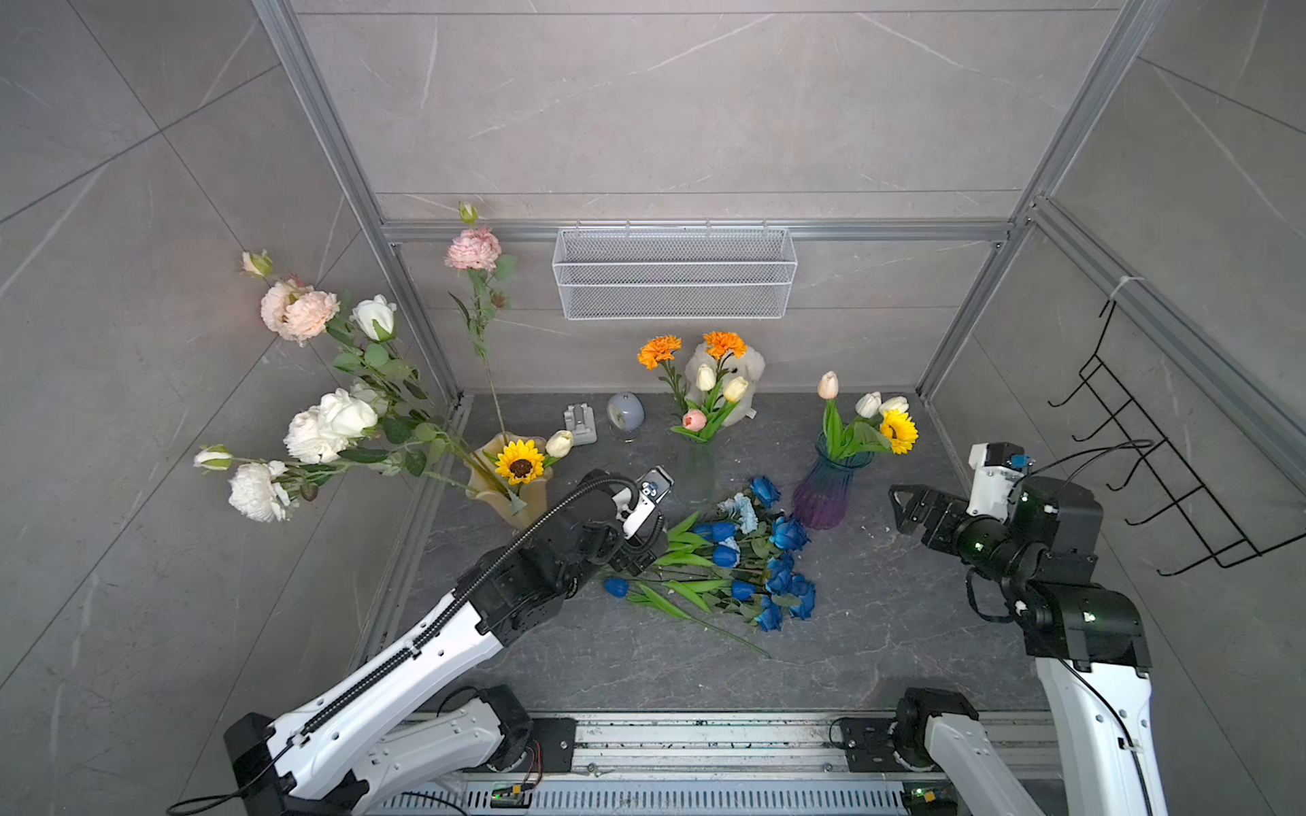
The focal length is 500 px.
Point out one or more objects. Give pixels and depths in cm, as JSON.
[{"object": "pink rose", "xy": [473, 249], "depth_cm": 74.8}, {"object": "peach rose pair top", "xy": [295, 310], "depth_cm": 62.5}, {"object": "small yellow sunflower", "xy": [520, 463], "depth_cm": 77.8}, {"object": "small white rose", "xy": [254, 489], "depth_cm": 52.6}, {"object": "white rose tall stem", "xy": [375, 315], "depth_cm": 70.1}]
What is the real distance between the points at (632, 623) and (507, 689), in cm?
24.5
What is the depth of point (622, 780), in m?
0.725
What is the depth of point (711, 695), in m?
0.803
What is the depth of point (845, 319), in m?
1.095
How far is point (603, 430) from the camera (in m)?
1.157
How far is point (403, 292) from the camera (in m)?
1.015
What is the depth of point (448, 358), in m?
1.196
